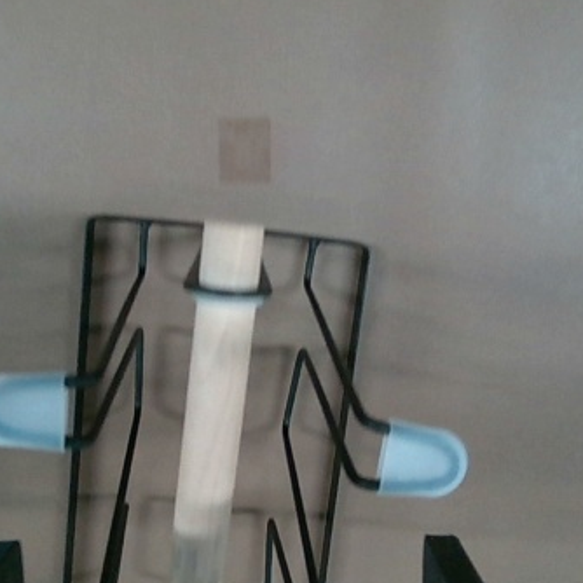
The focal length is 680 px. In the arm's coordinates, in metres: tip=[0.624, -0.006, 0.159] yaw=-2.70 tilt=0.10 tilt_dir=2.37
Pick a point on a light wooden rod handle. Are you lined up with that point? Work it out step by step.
Light wooden rod handle: at (203, 445)
Spot straight below the gripper: (229, 476)
Offset right in the picture ≈ -0.007 m
Offset up in the picture ≈ 0.010 m
Picture right, in the arm's axes = (cos(yaw), sin(yaw)) = (cos(-2.70), sin(-2.70)) = (-0.904, -0.427)
Picture up, in the arm's axes = (-sin(yaw), cos(yaw)) = (0.427, -0.904)
Move = offset right · picture right + offset up · picture up = -0.007 · (-0.904, -0.427) + 0.010 · (0.427, -0.904) = (0.011, -0.006) m
New position = tip + move = (0.624, -0.006) + (0.011, -0.006) = (0.635, -0.012) m
Distance to move = √(0.011² + (-0.006)²) = 0.013 m
Lined up (within 0.02 m)? 0.013 < 0.02, so yes
